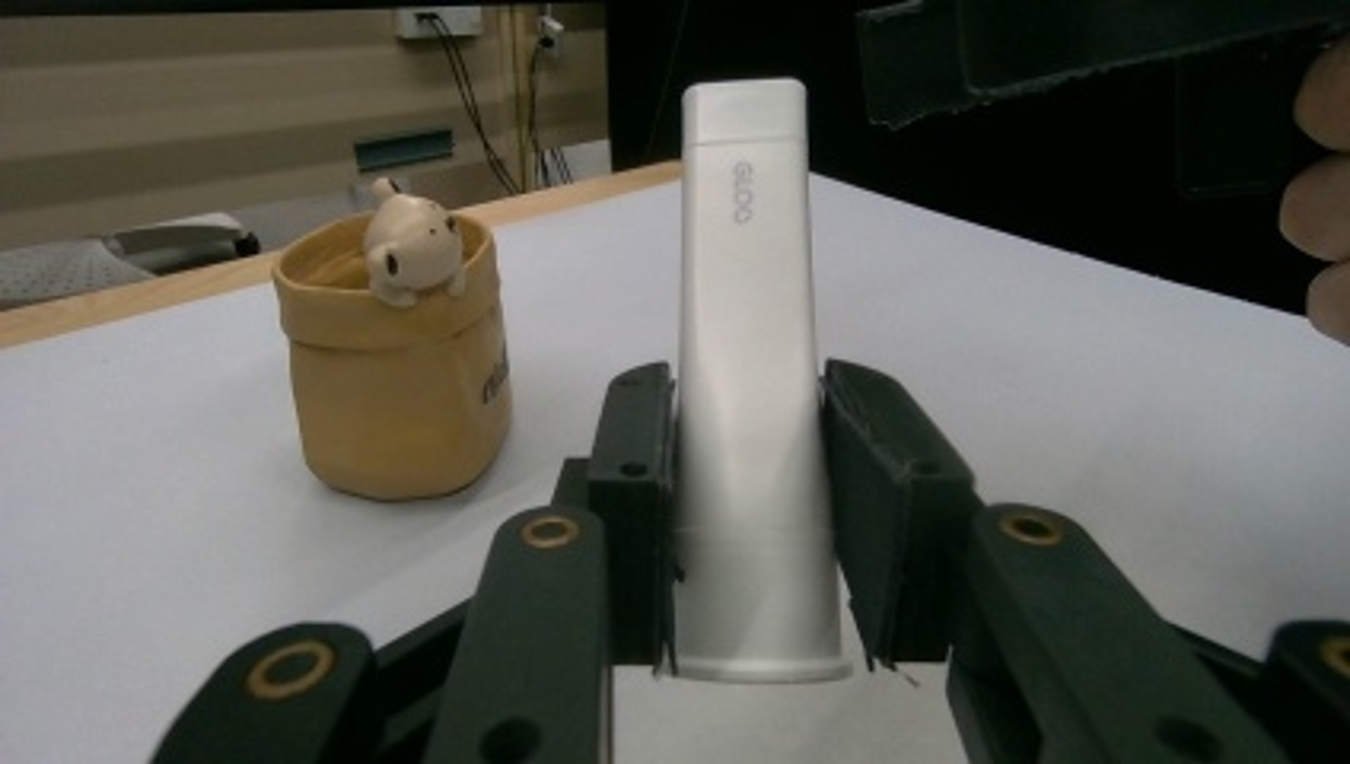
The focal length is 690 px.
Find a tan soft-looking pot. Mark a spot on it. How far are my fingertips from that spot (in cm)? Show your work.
Where the fingertips would meet: pixel (734, 428), depth ≈ 11.4 cm
Tan soft-looking pot: pixel (399, 374), depth ≈ 21.4 cm
Ahead = object depth - fingertip depth = 21.4 - 11.4 = 10.0 cm
Right of the fingertips ≈ -9.5 cm
Down from the fingertips ≈ -1.0 cm
Straight-line distance = √(ahead² + right² + down²) = √(10.0² + (-9.5)² + (-1.0)²) = 13.8 cm
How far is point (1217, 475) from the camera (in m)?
0.270
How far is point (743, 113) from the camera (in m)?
0.097
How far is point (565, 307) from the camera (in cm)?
36.8
